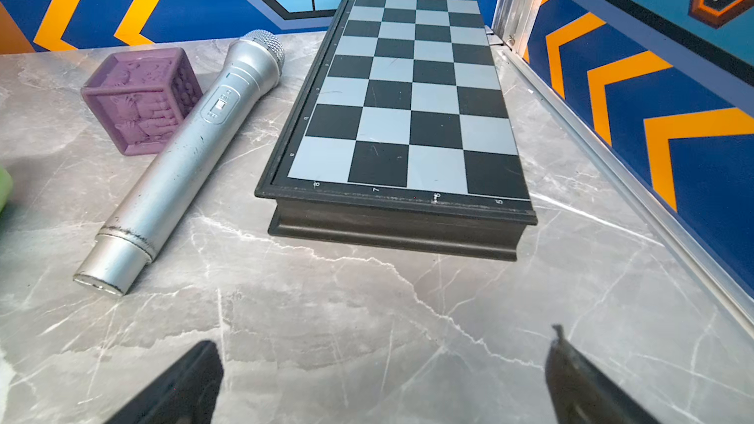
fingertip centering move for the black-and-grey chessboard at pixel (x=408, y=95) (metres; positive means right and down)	(0.019, -0.021)
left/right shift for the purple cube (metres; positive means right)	-0.172
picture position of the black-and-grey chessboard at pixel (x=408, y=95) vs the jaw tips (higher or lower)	higher
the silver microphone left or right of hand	left
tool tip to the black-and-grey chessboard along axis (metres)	0.190
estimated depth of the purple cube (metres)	0.236
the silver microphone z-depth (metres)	0.221
